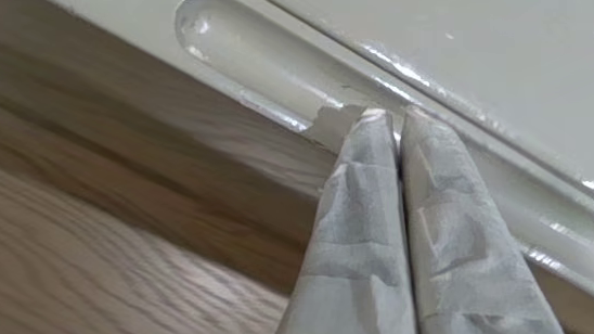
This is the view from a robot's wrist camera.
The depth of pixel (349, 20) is 137 mm.
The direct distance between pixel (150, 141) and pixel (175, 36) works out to 622 mm.
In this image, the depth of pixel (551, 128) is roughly 150 mm.
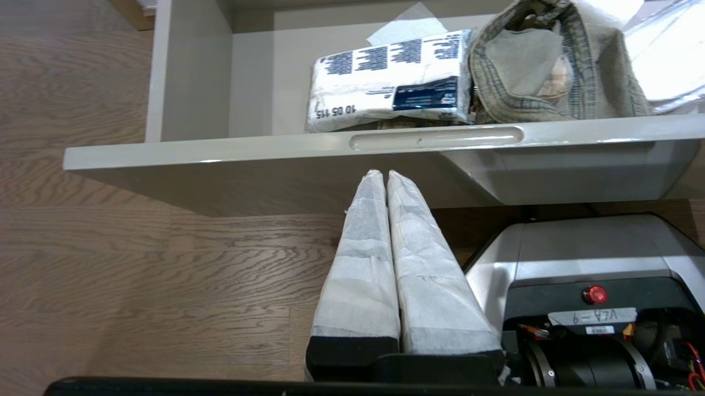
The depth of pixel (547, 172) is 316 mm.
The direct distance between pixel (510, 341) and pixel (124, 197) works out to 949 mm.
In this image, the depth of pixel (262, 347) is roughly 821 mm.
